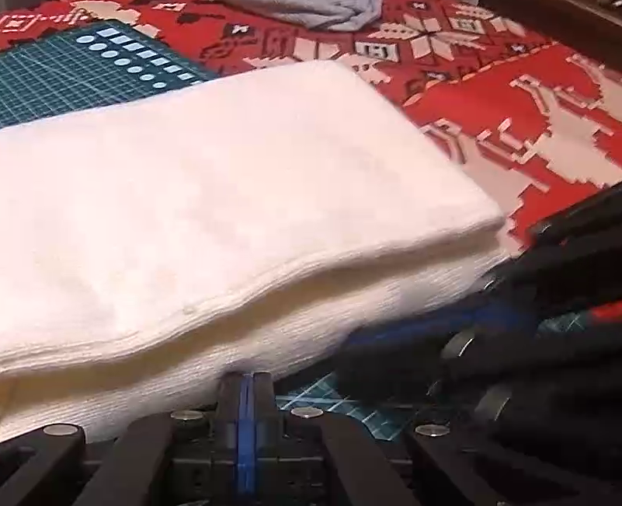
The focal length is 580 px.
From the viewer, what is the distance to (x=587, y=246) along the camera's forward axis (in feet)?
0.454

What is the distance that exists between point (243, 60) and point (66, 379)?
28.1 cm

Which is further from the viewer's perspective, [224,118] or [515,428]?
[224,118]

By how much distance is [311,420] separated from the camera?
0.369 ft

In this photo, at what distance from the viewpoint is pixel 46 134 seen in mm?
197

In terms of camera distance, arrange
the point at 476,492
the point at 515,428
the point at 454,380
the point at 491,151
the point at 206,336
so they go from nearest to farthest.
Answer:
the point at 476,492 → the point at 515,428 → the point at 454,380 → the point at 206,336 → the point at 491,151

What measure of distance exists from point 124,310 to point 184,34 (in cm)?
30.5

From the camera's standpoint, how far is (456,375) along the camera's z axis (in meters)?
0.130

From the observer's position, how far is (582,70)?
43.0 centimetres

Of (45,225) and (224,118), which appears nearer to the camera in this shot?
(45,225)

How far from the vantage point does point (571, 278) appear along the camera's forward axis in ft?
0.462

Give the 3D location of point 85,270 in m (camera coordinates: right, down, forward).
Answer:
(-0.062, 0.005, 0.151)

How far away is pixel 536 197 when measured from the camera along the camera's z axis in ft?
0.924

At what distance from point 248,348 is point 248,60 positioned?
0.850 feet

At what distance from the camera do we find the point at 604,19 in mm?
682

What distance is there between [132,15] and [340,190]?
310mm

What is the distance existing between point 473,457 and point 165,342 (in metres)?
0.082

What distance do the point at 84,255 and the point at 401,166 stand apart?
11.7cm

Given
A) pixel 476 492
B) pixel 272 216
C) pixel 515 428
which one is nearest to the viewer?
pixel 476 492

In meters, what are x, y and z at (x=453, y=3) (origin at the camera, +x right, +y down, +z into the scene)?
(0.142, -0.239, 0.512)

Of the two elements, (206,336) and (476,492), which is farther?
(206,336)

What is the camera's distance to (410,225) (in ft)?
0.619

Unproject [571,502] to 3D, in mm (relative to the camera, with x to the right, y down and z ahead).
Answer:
(37, 34, 70)
